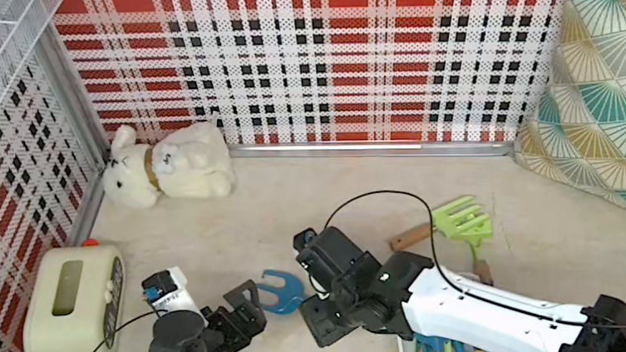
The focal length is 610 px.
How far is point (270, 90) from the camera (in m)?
1.195
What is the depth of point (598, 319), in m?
0.529
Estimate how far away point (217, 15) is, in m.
1.053
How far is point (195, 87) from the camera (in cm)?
117.9
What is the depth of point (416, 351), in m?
0.941
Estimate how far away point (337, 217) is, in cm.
81.7
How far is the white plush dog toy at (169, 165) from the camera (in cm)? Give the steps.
Physical size: about 23.3 cm
Edge pixels: (103, 167), (235, 163)
Apparent size = sqrt((235 - 103)^2 + (167 - 163)^2) = 132 px
Depth = focal length * physical size / apparent size = 610 * 23.3 / 132 = 107.7 cm
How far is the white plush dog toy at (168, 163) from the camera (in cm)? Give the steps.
Physical size: about 12.6 cm
Edge pixels: (167, 129), (170, 197)
Apparent size = sqrt((170 - 167)^2 + (197 - 129)^2) = 68 px
Depth = focal length * physical size / apparent size = 610 * 12.6 / 68 = 113.0 cm
